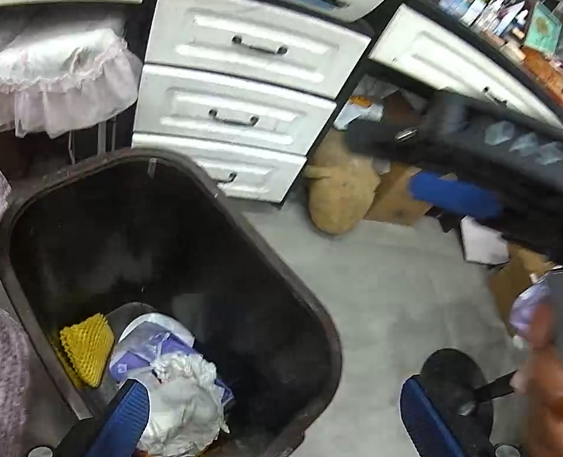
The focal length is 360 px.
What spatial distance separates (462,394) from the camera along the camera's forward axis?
882 millimetres

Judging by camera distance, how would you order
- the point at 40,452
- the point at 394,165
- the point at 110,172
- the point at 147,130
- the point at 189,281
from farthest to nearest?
1. the point at 394,165
2. the point at 147,130
3. the point at 189,281
4. the point at 110,172
5. the point at 40,452

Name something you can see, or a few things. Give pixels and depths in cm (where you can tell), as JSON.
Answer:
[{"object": "dark trash bin", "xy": [310, 324], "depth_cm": 30.2}, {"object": "crumpled white bag", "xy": [186, 413], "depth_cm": 36.4}, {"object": "yellow net", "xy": [86, 342]}]

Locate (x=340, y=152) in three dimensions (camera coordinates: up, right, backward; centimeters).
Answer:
(22.2, 16.8, -101.8)

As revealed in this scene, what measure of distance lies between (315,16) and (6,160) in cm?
83.5

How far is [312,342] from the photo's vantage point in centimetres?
30.1

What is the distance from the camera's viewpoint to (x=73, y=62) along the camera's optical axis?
1.791 ft

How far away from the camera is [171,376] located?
389 mm

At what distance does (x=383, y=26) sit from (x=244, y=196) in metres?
0.57

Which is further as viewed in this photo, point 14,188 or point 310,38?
point 14,188

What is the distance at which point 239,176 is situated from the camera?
0.92m

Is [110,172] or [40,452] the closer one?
[40,452]

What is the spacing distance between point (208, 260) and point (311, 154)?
1.988 ft

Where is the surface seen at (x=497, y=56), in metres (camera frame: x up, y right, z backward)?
(0.454, 0.530, -0.714)

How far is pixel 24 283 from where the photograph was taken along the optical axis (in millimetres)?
240

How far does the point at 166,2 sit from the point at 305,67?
0.32m

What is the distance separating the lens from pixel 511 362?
113.3 centimetres

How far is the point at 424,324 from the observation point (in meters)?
1.06
